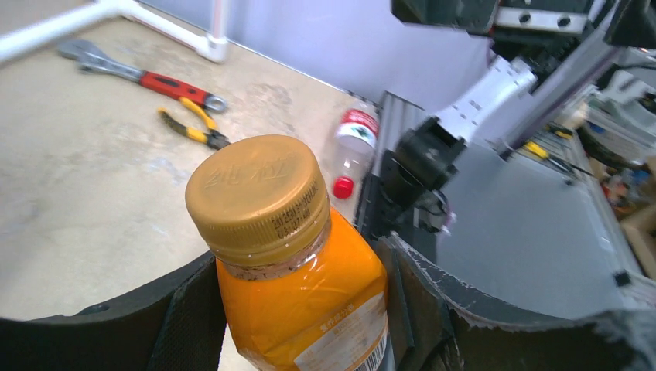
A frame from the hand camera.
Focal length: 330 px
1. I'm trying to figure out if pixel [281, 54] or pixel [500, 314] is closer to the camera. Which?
Pixel [500, 314].
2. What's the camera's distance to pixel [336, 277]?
11.1 cm.
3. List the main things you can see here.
I can see an orange bottle with a gold cap, dark gripper fingers, a wrench, yellow and black pliers, a clear bottle with a red cap, a white pipe and a robot arm.
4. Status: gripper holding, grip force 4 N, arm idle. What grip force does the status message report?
The status message reports a grip force of 4 N.
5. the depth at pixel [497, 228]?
59.8 cm.
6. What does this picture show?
A gripper with dark fingers holds an orange bottle with a gold cap above a pale work surface, with hand tools, a clear bottle and robot equipment in the background.
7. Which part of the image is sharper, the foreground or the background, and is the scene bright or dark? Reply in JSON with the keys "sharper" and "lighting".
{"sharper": "foreground", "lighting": "bright"}
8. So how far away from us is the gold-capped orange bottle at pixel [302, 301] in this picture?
10.5 cm.
